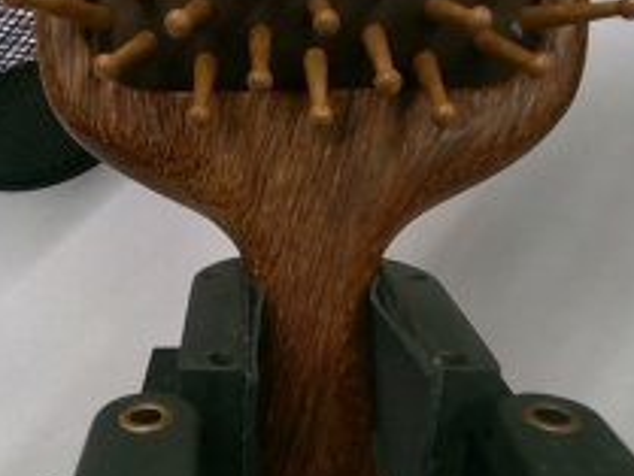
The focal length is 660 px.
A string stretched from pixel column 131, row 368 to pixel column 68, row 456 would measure 3.2 cm.
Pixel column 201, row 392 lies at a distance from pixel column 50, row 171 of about 21.1 cm.
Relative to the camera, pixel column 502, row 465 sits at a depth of 6.1 cm.
